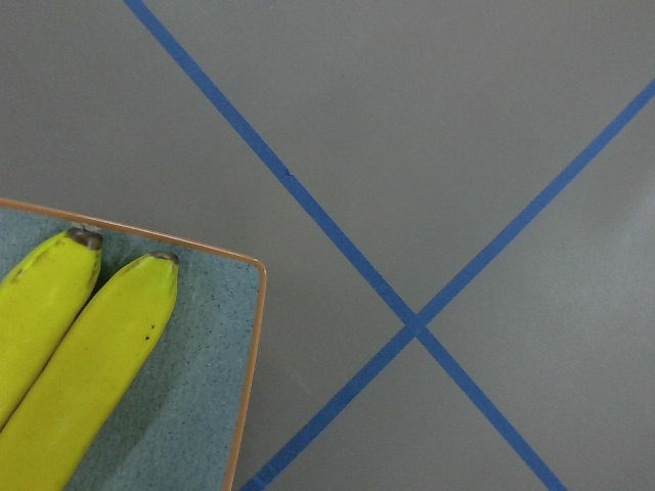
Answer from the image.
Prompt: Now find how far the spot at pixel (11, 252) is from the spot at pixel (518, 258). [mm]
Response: It's about 315 mm.

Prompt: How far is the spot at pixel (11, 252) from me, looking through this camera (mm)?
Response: Roughly 237 mm from the viewpoint.

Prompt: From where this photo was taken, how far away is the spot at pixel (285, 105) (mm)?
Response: 328 mm, roughly.

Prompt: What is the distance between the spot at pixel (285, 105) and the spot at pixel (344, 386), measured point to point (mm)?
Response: I'd say 192 mm.

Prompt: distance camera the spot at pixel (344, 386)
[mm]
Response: It's about 304 mm away.

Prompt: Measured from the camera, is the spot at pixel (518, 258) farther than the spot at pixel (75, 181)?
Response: yes

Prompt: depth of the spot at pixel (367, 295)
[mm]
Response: Its depth is about 317 mm.

